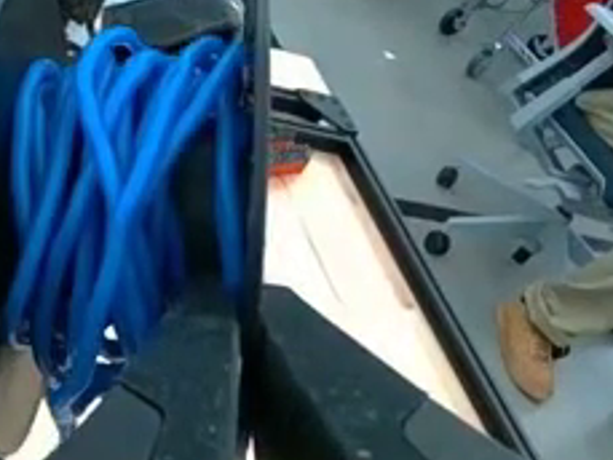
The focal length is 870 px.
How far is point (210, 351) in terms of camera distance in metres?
0.083

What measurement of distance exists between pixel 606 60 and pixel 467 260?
2.132ft

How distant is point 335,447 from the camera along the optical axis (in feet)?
0.232

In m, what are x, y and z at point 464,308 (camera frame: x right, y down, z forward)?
(0.392, 0.199, 2.354)

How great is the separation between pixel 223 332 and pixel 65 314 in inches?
1.39

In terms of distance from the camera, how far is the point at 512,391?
221.5 centimetres

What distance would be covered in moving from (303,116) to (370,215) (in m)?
0.133

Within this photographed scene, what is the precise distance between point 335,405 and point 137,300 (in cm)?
4.5

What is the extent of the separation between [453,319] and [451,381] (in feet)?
0.205

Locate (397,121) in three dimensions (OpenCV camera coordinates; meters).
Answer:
(0.285, -0.362, 2.934)

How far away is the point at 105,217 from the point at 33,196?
0.036 ft

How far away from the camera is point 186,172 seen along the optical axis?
112 mm

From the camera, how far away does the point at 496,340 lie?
91.07 inches

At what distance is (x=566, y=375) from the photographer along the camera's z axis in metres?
2.374

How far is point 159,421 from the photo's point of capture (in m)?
0.068

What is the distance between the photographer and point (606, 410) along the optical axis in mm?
2355

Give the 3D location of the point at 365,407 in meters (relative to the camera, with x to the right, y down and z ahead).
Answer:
(0.004, 0.015, 0.075)

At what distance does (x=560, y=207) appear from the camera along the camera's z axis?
246.3cm
